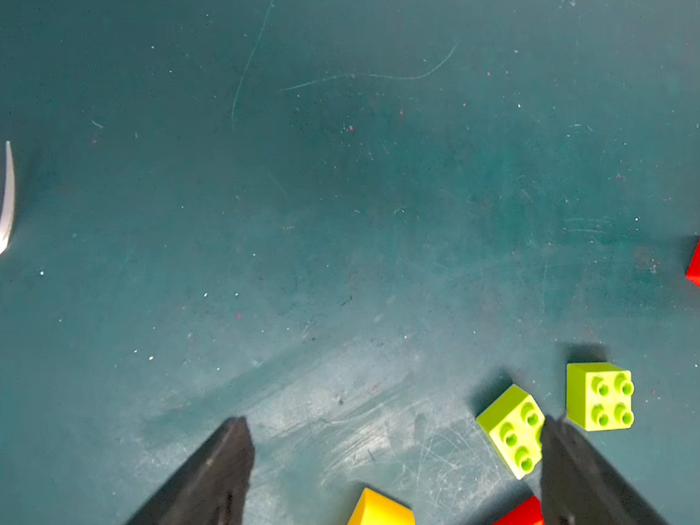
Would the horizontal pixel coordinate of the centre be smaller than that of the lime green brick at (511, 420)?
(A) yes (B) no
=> A
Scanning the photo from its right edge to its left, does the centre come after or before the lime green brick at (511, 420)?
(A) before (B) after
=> B
